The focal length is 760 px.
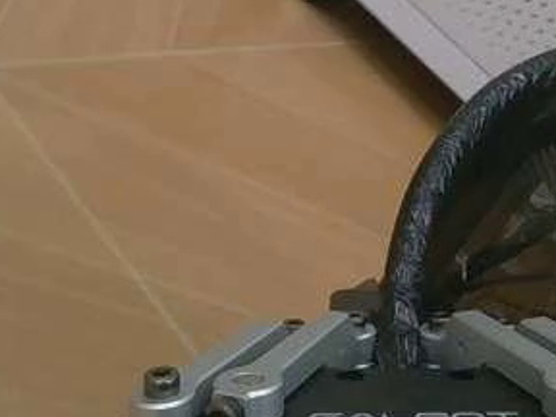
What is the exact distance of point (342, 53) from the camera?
931 millimetres

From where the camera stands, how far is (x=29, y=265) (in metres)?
0.47

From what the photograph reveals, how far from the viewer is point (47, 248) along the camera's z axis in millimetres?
481

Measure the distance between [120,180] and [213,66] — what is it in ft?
0.73

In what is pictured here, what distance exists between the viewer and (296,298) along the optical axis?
576mm

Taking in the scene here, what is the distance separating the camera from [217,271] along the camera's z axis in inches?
21.61

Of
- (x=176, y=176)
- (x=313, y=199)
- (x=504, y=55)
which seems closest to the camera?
(x=176, y=176)

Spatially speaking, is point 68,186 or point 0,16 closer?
point 68,186

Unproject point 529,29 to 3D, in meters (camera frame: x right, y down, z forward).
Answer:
(0.281, -0.199, 0.812)

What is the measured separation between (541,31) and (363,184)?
0.902ft

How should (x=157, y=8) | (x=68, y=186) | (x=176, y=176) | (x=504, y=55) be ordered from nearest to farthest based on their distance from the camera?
(x=68, y=186), (x=176, y=176), (x=157, y=8), (x=504, y=55)

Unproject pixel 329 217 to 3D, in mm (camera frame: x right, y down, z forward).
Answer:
(46, 7, 671)

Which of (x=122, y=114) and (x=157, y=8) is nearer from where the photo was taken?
(x=122, y=114)

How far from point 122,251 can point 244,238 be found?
0.354 feet

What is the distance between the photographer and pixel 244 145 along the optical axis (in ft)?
2.21

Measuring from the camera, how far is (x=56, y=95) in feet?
1.92

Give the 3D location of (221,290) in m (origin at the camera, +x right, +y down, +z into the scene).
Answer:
(-0.038, 0.055, 0.538)

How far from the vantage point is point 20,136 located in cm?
53.4

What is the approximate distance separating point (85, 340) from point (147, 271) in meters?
0.07

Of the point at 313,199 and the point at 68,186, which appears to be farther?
the point at 313,199

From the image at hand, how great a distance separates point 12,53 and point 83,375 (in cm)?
27.8

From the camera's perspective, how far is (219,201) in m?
0.60

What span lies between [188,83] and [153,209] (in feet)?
0.59
